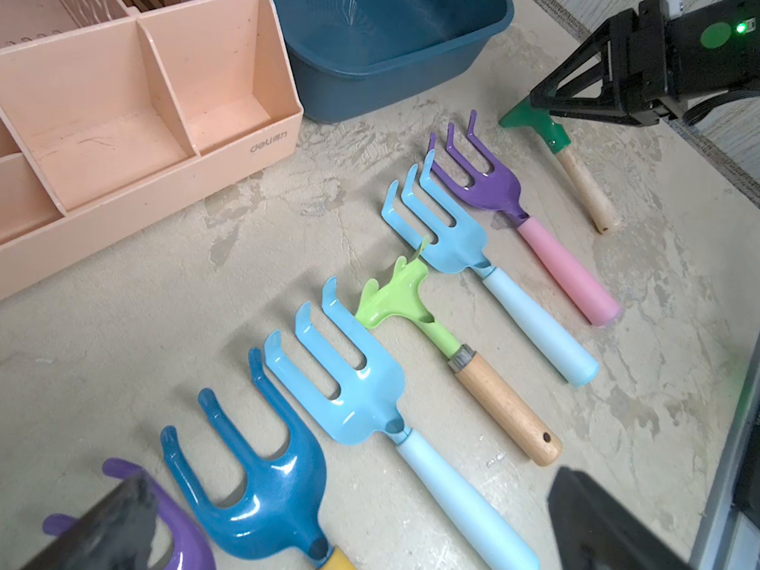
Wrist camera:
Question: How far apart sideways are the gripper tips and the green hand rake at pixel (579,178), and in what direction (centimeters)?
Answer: Best guess: 21.7 cm to the right.

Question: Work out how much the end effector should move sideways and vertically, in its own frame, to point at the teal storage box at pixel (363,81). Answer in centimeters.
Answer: Move the gripper 0.3 cm to the right and 6.5 cm up.

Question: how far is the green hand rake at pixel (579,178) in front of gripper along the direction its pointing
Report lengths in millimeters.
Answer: Around 331 mm forward.

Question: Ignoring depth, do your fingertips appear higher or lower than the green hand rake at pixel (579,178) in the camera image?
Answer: The fingertips are lower in the camera image.

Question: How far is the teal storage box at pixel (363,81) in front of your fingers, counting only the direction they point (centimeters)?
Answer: 25.9 cm or so.

